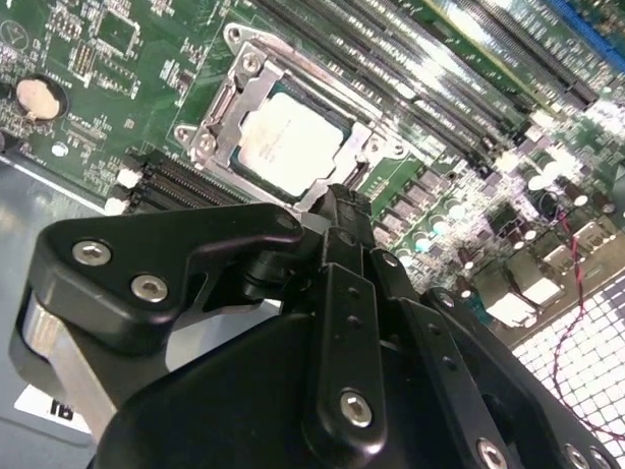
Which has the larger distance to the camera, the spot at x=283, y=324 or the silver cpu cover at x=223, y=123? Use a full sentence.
In terms of distance to the camera, between the spot at x=283, y=324 and the silver cpu cover at x=223, y=123 the larger belongs to the silver cpu cover at x=223, y=123.
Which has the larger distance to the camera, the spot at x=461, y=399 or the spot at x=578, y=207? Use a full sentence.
In terms of distance to the camera, between the spot at x=461, y=399 and the spot at x=578, y=207 the larger belongs to the spot at x=578, y=207.
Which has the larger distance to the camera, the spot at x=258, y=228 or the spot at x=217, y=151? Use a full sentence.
In terms of distance to the camera, between the spot at x=258, y=228 and the spot at x=217, y=151 the larger belongs to the spot at x=217, y=151.
